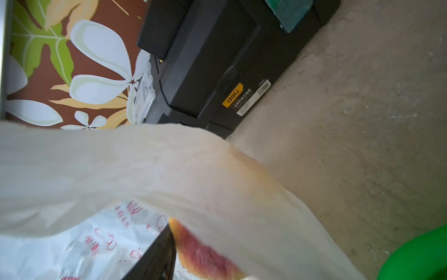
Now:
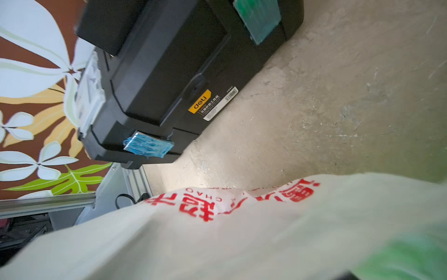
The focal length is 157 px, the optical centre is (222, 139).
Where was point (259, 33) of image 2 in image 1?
[289, 20]
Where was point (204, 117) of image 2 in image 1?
[237, 112]
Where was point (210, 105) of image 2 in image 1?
[242, 99]
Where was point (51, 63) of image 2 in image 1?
[119, 76]
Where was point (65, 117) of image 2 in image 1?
[126, 119]
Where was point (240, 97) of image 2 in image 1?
[273, 90]
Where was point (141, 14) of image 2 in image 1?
[183, 22]
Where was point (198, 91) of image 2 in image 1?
[230, 85]
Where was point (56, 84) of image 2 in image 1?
[122, 92]
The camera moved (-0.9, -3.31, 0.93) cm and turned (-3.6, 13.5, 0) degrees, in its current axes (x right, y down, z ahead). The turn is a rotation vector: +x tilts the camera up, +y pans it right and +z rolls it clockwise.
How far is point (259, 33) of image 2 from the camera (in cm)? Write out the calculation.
Same point in image 1: (289, 20)
Lens distortion: small, but non-square pixels can throw off triangulation
Depth ≈ 21.8 cm
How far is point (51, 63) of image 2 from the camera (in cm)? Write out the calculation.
Same point in image 1: (119, 76)
Lens distortion: small, but non-square pixels can throw off triangulation
Depth ≈ 30.8 cm
